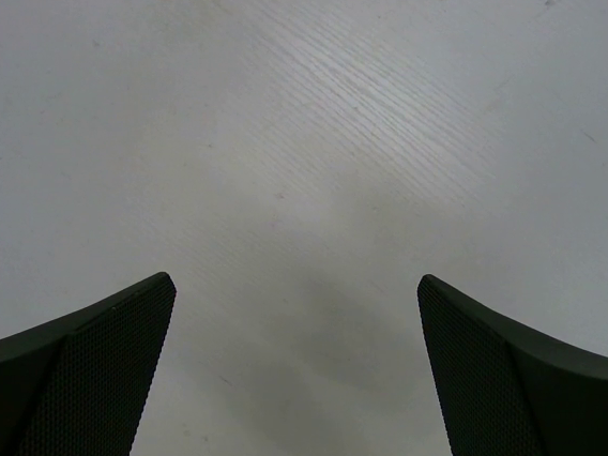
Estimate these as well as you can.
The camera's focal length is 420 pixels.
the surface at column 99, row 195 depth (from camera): 0.327 m
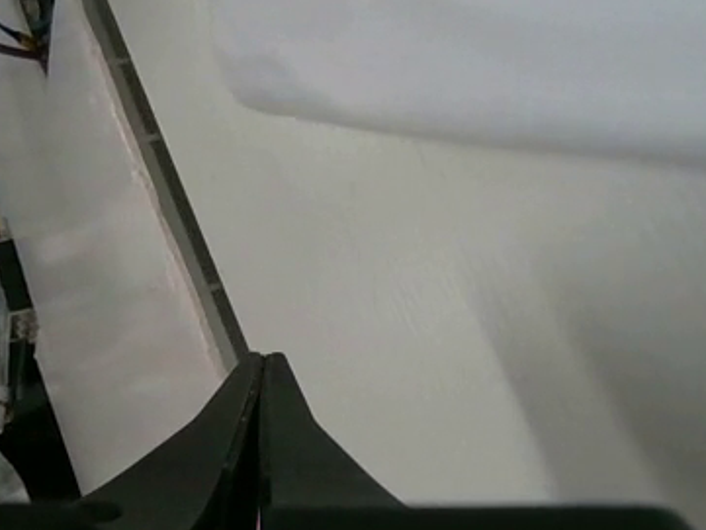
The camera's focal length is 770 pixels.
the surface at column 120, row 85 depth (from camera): 0.428 m
